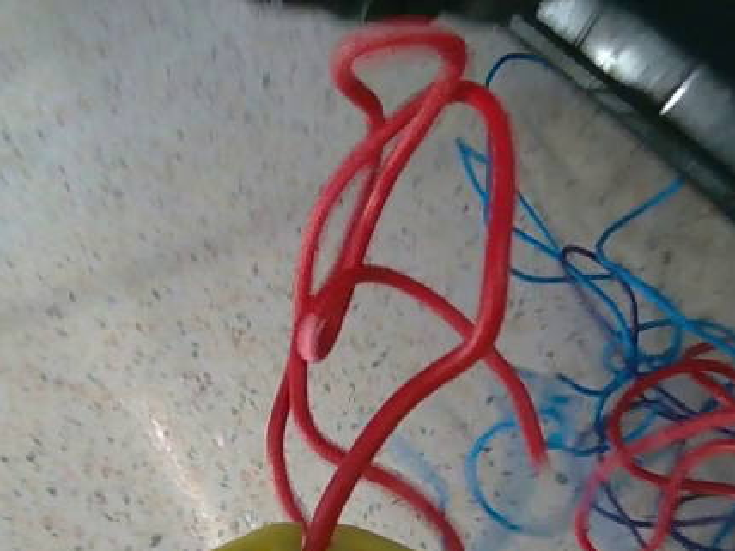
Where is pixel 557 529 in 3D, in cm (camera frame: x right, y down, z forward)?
(5.6, 7.5, 20.1)

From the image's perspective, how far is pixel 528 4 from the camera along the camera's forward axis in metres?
0.115

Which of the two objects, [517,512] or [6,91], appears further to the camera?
[6,91]

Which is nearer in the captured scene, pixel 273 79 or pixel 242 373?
pixel 242 373

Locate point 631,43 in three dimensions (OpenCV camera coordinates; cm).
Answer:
(7.1, -6.2, 19.1)

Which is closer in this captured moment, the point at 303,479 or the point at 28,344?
the point at 303,479

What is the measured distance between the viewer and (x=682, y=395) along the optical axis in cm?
20.3

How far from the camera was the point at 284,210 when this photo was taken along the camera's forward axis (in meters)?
0.247

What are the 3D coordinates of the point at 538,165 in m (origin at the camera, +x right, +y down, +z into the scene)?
(0.056, -0.036, 0.230)

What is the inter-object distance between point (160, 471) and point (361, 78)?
0.529ft

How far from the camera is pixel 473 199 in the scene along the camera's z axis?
0.232 meters

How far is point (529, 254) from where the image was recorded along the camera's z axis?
223 millimetres

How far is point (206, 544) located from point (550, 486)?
0.115 metres

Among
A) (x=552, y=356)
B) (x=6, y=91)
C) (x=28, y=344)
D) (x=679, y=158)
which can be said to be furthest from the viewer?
(x=6, y=91)

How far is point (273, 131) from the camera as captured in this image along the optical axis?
256mm

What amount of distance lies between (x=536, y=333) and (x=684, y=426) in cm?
4.8

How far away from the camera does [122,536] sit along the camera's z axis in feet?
0.753

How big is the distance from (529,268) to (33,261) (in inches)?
7.69

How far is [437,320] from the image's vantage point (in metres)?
0.225

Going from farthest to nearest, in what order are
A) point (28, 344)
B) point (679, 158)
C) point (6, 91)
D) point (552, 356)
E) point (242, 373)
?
point (6, 91) > point (28, 344) > point (242, 373) > point (552, 356) > point (679, 158)

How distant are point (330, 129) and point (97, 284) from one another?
10.9cm

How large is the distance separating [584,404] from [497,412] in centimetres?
2.6

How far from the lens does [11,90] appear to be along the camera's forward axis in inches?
11.54
